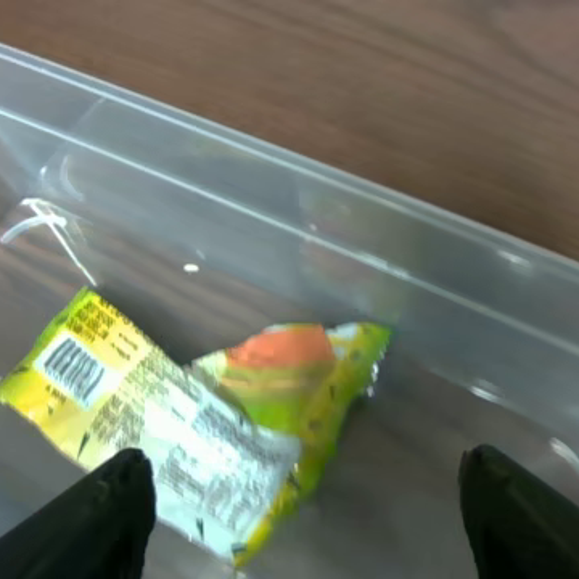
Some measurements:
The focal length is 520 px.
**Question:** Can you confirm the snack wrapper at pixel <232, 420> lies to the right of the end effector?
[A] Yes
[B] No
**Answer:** B

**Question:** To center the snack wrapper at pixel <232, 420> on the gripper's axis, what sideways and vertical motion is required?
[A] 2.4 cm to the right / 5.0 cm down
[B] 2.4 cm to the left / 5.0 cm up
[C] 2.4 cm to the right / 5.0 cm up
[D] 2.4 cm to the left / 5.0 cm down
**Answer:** D

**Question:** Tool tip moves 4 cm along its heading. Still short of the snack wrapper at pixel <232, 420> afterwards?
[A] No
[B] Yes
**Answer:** B

